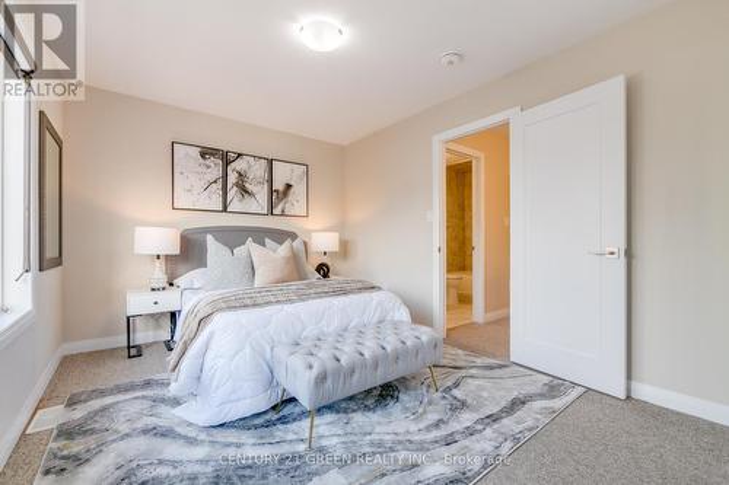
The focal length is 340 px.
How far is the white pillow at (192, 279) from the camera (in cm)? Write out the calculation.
Edges: (174, 280), (206, 278)
True size ~ 31.0 cm
Apparent size = sqrt((206 - 174)**2 + (280 - 278)**2) = 32 px
Distance = focal length * true size / apparent size = 340 * 31.0 / 32 = 329.4 cm
